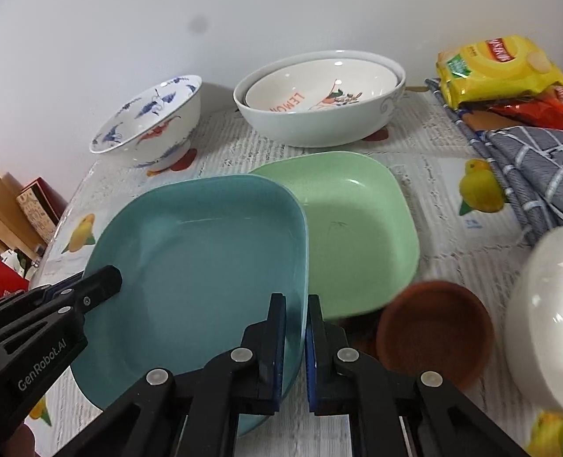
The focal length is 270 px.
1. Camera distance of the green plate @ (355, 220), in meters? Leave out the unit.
0.219
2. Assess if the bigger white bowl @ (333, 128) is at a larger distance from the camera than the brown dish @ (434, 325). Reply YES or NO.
YES
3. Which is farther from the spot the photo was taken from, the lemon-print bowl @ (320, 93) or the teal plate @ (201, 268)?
lemon-print bowl
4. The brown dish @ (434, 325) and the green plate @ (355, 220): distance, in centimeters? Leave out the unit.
10.9
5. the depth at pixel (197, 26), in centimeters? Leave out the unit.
30.5
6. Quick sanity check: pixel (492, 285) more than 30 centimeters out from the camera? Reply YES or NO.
NO
